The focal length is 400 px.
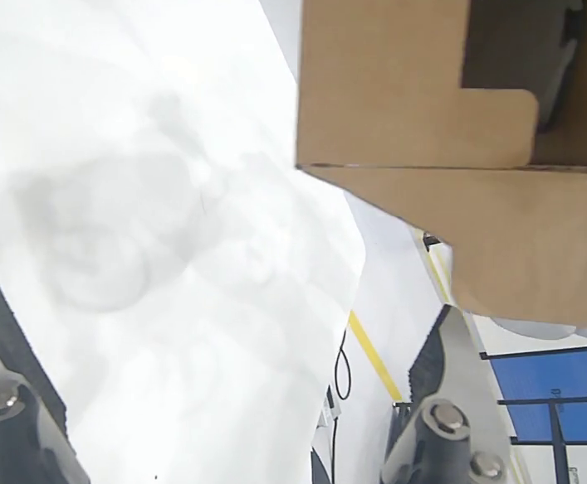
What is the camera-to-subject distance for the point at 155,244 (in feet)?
1.05

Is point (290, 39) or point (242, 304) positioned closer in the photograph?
point (242, 304)

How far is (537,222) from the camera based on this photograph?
110 millimetres

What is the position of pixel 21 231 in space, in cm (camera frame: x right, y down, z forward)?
(-16.7, -0.8, 22.5)

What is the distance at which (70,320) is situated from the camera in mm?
238

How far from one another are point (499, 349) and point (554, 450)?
1.91 metres

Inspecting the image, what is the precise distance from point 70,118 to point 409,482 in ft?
1.01

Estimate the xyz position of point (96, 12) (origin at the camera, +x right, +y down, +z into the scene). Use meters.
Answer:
(-0.162, -0.192, 0.325)

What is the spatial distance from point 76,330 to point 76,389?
3.9cm

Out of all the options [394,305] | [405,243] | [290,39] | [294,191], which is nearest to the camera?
[294,191]

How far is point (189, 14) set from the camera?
441mm

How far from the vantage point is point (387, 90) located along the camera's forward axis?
4.31 inches

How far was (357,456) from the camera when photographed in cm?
177.6

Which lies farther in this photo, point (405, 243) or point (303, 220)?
point (405, 243)

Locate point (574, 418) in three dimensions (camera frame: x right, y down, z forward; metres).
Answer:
(1.842, 1.154, 2.666)

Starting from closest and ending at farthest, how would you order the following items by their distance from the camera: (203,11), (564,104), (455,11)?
(455,11) → (564,104) → (203,11)

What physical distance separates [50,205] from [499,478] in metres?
0.27

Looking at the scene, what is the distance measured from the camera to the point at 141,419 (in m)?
0.27

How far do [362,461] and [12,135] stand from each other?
197.4 cm

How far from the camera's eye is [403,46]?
107mm

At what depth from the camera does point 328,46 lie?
109 millimetres

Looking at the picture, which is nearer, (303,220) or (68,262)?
(68,262)
